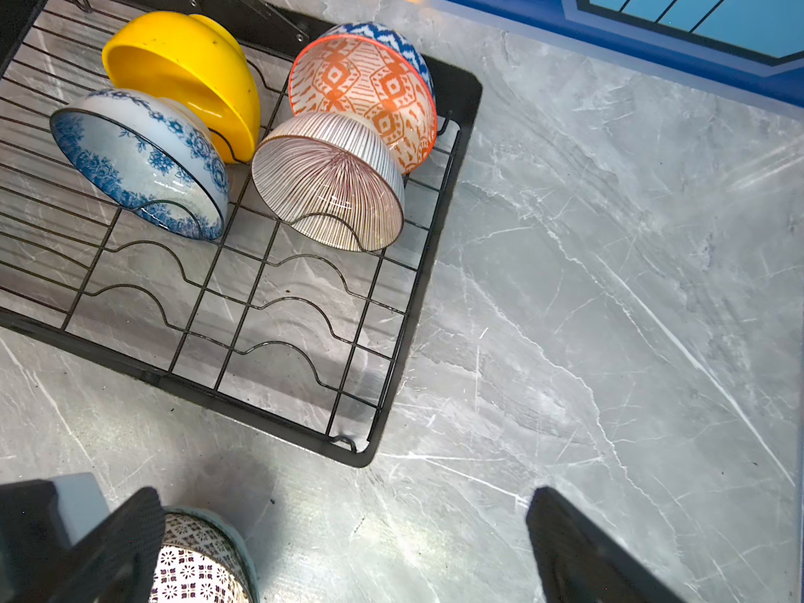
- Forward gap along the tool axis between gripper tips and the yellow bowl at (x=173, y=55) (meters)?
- 0.201 meters
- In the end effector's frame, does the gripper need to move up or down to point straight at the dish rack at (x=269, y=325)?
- down
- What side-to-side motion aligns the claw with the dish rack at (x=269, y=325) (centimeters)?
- left by 6.7 centimeters
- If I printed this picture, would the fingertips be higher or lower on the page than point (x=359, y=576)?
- higher
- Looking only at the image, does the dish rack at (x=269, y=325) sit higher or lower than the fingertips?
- higher
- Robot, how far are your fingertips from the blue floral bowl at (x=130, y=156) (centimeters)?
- 30.2 centimeters
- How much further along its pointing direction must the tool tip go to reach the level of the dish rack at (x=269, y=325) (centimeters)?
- 20.4 centimeters
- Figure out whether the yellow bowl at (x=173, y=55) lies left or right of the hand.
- left
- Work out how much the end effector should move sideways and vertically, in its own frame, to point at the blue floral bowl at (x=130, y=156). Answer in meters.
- left by 0.171 meters, then up by 0.055 meters
